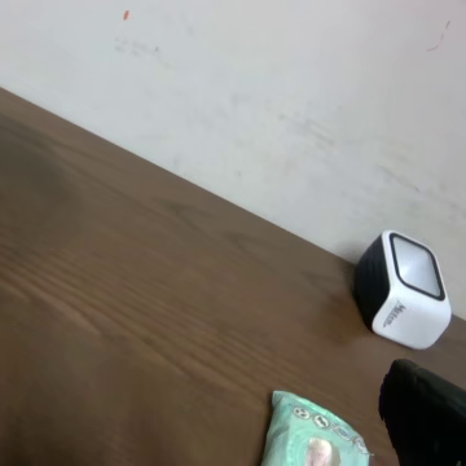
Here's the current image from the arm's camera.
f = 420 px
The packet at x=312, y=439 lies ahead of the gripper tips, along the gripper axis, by 12 cm.
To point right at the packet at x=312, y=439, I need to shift 9 cm to the right and 18 cm down.
